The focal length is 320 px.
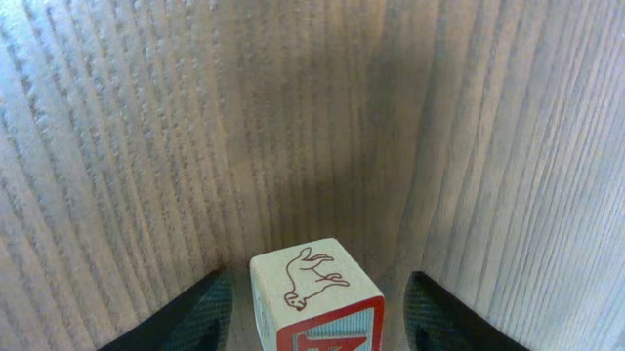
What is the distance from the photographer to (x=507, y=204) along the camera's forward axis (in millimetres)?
141

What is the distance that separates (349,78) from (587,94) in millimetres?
117

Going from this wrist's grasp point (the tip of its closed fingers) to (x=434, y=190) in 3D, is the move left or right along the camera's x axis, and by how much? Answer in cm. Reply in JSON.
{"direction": "right", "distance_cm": 4.6}

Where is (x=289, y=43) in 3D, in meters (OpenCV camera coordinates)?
(-0.007, -0.035, 0.082)

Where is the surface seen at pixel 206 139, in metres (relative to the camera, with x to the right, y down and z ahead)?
(-0.028, -0.009, 0.082)

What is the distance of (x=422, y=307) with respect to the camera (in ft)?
0.262

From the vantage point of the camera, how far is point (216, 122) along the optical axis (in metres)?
0.082

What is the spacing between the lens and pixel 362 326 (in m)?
0.082

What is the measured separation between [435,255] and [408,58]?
0.082m

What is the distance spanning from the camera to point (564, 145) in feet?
0.466

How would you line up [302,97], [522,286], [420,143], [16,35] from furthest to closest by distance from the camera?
[522,286], [420,143], [302,97], [16,35]

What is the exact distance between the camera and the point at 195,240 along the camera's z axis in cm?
9.1

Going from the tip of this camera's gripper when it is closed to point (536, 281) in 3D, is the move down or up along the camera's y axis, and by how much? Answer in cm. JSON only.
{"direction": "down", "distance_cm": 2.5}

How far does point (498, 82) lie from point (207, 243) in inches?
4.48

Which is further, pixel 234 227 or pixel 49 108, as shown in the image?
pixel 234 227

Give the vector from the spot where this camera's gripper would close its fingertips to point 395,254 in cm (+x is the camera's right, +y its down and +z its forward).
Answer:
(3.3, -0.3, 2.9)

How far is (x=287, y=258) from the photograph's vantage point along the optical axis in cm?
9.5

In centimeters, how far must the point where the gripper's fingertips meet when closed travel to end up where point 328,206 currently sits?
2.6

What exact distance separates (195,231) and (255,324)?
0.042 meters

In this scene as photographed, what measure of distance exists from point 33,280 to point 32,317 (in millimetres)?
11

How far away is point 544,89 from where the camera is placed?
0.125 metres

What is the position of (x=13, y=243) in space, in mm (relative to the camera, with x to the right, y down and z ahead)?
(-71, 16, 74)

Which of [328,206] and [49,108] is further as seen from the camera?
[328,206]

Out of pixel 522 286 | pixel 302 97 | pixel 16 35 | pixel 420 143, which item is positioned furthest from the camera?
pixel 522 286

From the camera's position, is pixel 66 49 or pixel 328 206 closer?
pixel 66 49

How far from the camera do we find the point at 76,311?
3.33 inches

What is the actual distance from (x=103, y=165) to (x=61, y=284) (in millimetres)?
34
